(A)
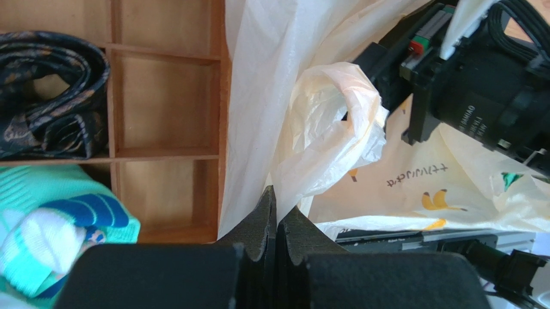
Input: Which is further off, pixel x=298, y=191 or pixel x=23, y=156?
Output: pixel x=23, y=156
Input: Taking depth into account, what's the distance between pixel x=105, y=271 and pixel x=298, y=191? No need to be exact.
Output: 87 millimetres
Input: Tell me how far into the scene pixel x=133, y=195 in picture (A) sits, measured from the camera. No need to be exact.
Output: 266 millimetres
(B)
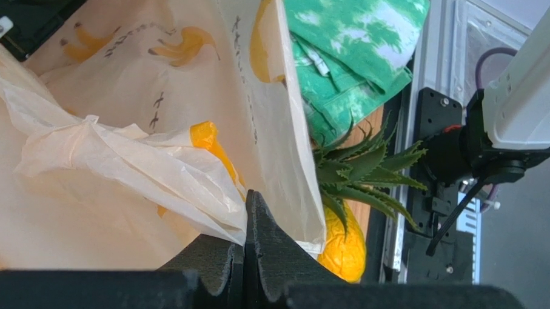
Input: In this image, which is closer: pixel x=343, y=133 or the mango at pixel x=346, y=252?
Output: the mango at pixel x=346, y=252
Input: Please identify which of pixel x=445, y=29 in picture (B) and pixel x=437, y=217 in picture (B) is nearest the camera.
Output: pixel x=437, y=217 in picture (B)
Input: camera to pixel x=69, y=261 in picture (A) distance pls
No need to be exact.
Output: 171 millimetres
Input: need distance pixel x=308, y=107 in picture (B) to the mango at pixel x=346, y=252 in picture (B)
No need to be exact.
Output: 164 millimetres
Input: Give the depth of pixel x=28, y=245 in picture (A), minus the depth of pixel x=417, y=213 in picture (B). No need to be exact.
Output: -307 millimetres
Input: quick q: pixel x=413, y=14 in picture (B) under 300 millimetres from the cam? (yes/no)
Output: no
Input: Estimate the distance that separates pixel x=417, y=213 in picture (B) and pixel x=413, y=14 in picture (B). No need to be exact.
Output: 266 millimetres
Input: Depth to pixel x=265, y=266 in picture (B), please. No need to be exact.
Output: 83 millimetres
